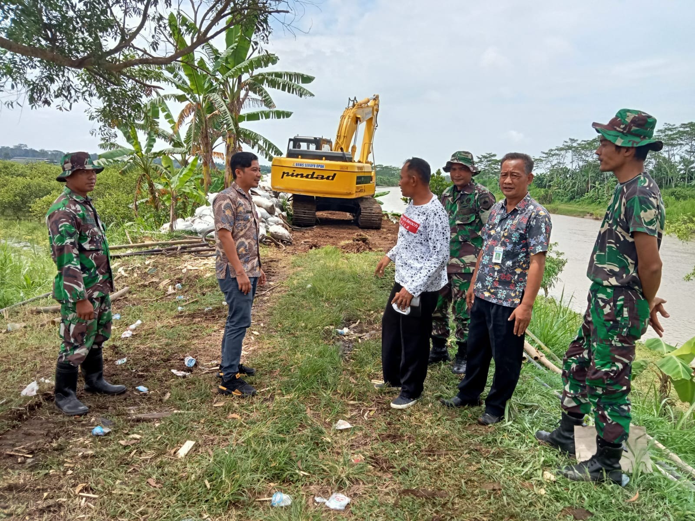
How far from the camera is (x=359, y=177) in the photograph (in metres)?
11.3

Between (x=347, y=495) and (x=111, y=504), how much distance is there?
46.3 inches

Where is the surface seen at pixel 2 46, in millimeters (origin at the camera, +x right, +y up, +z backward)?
(-1993, 1237, -2516)

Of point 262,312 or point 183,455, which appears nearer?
point 183,455

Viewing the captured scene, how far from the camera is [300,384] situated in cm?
338

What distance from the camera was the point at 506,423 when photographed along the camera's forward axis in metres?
2.86

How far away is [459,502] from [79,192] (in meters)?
3.01

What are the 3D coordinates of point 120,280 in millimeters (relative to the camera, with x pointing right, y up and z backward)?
(-3433, -306, -6594)

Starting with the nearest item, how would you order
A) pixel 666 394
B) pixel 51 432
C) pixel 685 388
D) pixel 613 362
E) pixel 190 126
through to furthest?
pixel 613 362 → pixel 51 432 → pixel 685 388 → pixel 666 394 → pixel 190 126

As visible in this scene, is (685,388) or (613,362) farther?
(685,388)

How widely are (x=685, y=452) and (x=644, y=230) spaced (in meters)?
1.89

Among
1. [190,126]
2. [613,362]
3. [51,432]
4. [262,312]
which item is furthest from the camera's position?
[190,126]

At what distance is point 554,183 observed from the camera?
4538cm

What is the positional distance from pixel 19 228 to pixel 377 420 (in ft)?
53.9

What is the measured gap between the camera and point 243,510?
7.09 ft

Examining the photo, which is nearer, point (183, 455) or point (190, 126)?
point (183, 455)

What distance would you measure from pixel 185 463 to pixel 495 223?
2.38 meters

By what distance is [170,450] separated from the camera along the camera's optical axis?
2611mm

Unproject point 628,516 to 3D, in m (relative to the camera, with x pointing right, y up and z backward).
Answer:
(1.37, -1.25, -2.12)

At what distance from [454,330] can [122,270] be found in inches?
207

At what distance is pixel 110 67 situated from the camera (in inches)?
123

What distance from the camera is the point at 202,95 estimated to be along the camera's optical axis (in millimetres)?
10320

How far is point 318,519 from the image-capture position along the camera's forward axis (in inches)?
83.0
